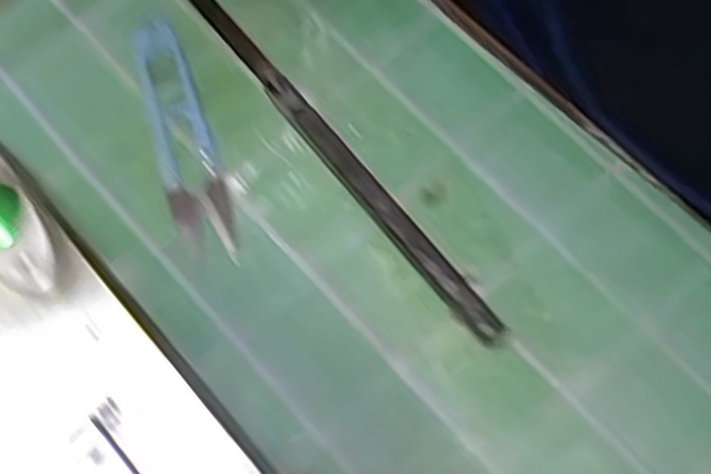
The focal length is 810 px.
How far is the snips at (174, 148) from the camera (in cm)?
32.4
